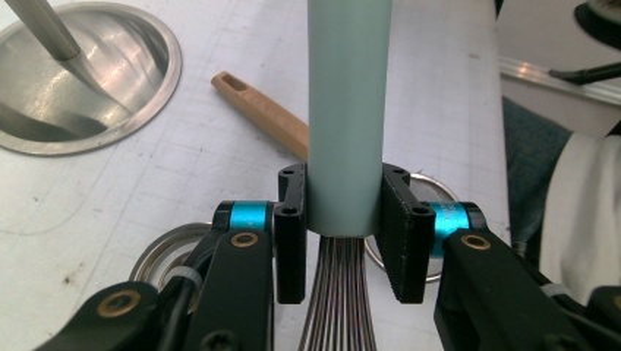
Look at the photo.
- Please estimate how far the spot at pixel (x=88, y=164) lies from the spot at pixel (x=95, y=249).
[a] 37 mm
[b] 60 mm
- [b] 60 mm
- How much distance separates the camera from the spot at pixel (x=596, y=123)?
[a] 2162 mm
[b] 3998 mm
[c] 1169 mm
- [c] 1169 mm
- Of the spot at pixel (x=262, y=189) and the spot at pixel (x=110, y=32), which has the smaller depth?
[a] the spot at pixel (x=110, y=32)
[b] the spot at pixel (x=262, y=189)
- [b] the spot at pixel (x=262, y=189)
